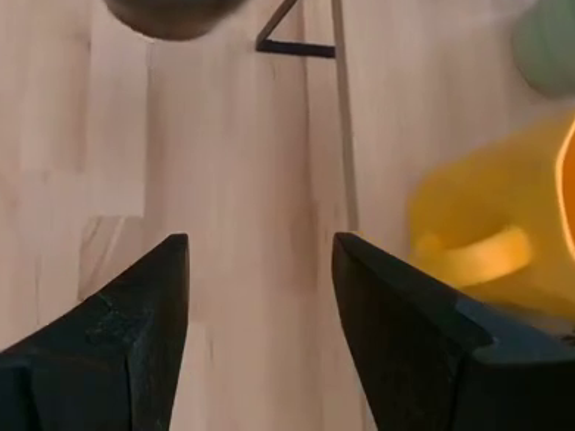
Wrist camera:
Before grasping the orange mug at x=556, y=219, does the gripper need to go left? No.
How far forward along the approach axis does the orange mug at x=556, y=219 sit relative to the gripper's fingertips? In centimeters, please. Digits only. 4.7
